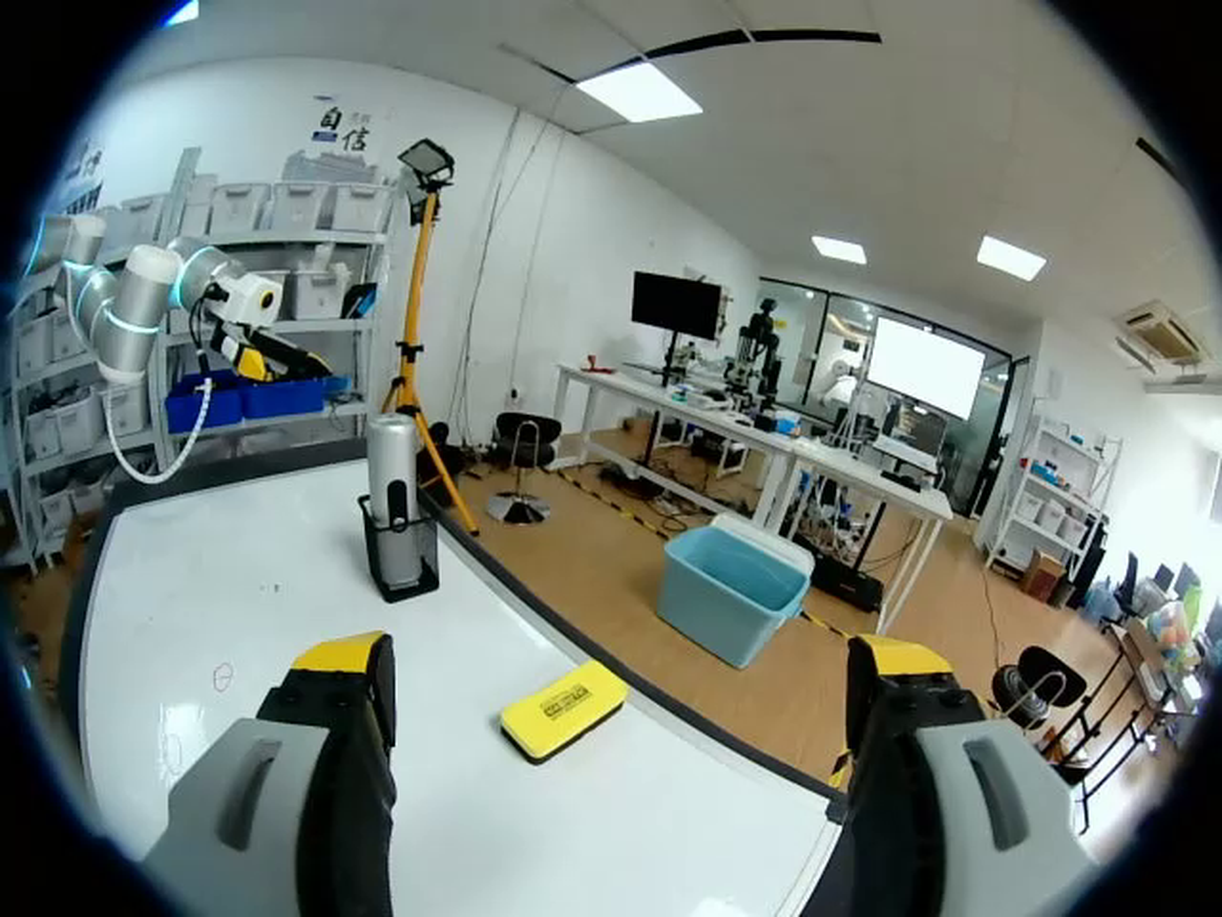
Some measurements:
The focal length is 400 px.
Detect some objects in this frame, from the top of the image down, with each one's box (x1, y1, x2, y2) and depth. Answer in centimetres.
- yellow tripod: [382, 189, 479, 535], 180.0 cm
- black monitor: [632, 271, 722, 340], 240.1 cm
- white projection screen: [867, 317, 985, 420], 145.3 cm
- white long table: [554, 363, 792, 533], 167.8 cm
- black stool: [487, 413, 561, 525], 185.2 cm
- silver thermos bottle: [367, 415, 422, 588], 32.8 cm
- white long table: [769, 439, 953, 634], 126.8 cm
- black bottle holder: [357, 495, 439, 602], 37.7 cm
- light blue plastic bin: [657, 527, 810, 669], 132.9 cm
- yellow whiteboard eraser: [500, 661, 628, 764], 26.2 cm

